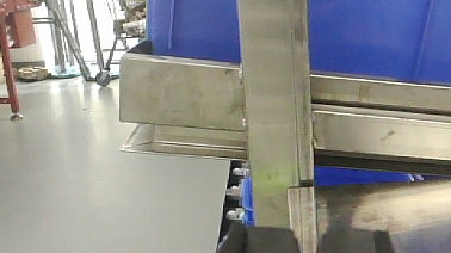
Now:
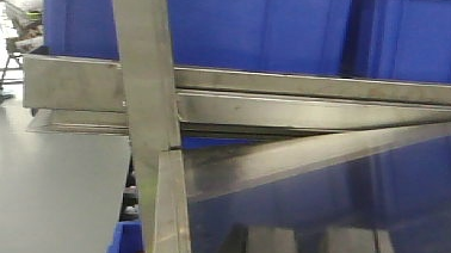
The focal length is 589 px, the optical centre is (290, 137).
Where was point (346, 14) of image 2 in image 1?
out of view
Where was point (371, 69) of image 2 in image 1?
out of view
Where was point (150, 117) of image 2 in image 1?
[277, 142]
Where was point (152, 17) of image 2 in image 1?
[288, 8]
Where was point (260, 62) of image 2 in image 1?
[416, 67]
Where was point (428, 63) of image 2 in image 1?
out of view
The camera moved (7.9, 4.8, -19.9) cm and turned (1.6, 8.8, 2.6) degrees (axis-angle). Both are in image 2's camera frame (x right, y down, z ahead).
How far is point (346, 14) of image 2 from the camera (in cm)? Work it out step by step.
Same point in image 1: out of view, so can't triangulate
Depth by eye: about 90.3 cm
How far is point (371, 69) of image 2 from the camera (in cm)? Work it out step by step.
Same point in image 1: out of view, so can't triangulate
Depth by eye: about 89.7 cm
